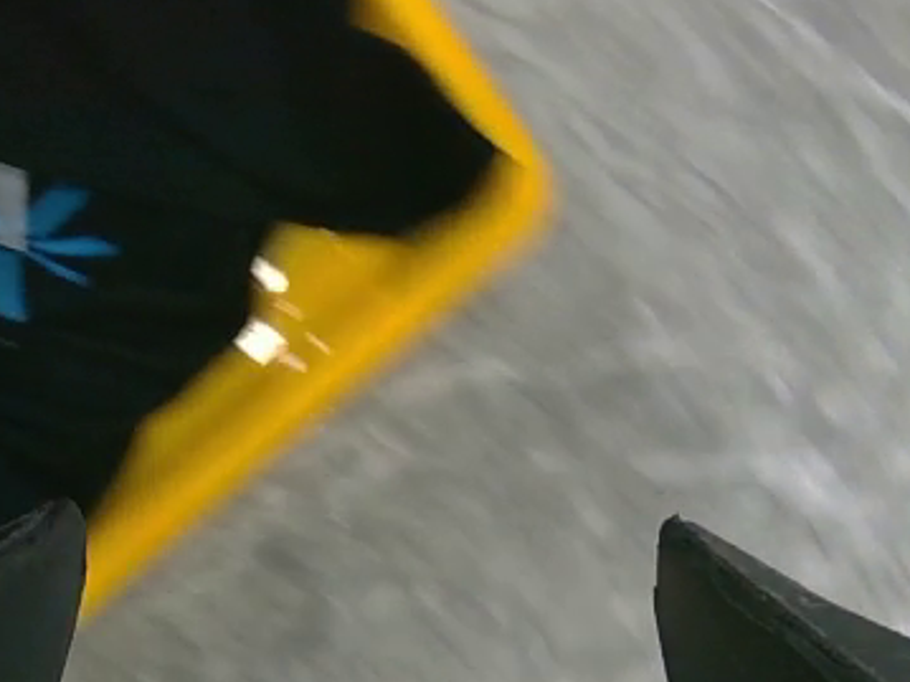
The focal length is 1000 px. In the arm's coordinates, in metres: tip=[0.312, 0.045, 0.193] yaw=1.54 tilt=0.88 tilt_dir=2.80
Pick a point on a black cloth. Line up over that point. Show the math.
Black cloth: pixel (36, 6)
Going straight down, the gripper lands at: (228, 457)
Error right in the image ≈ -0.049 m
Error up in the image ≈ 0.123 m
Image right, in the arm's axes = (cos(yaw), sin(yaw)) = (cos(1.54), sin(1.54)) = (0.031, 1.000)
Image up, in the arm's axes = (-sin(yaw), cos(yaw)) = (-1.000, 0.031)
Move = error right × image right + error up × image up = -0.049 × (0.031, 1.000) + 0.123 × (-1.000, 0.031) = (-0.125, -0.045) m
New position = tip + move = (0.312, 0.045) + (-0.125, -0.045) = (0.187, 0.000) m
Distance to move = √((-0.125)² + (-0.045)²) = 0.133 m
Lined up before moving (within 0.02 m)? 0.133 ≥ 0.02, so no
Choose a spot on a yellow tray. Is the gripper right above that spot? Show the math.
Yellow tray: pixel (356, 300)
Going straight down, the gripper lands at: (228, 457)
Error right in the image ≈ 0.042 m
Error up in the image ≈ 0.044 m
Image right, in the arm's axes = (cos(yaw), sin(yaw)) = (cos(1.54), sin(1.54)) = (0.031, 1.000)
Image up, in the arm's axes = (-sin(yaw), cos(yaw)) = (-1.000, 0.031)
Move = error right × image right + error up × image up = 0.042 × (0.031, 1.000) + 0.044 × (-1.000, 0.031) = (-0.043, 0.043) m
New position = tip + move = (0.312, 0.045) + (-0.043, 0.043) = (0.269, 0.088) m
Distance to move = √((-0.043)² + 0.043²) = 0.061 m
Lined up (within 0.02 m)? 0.061 ≥ 0.02, so no
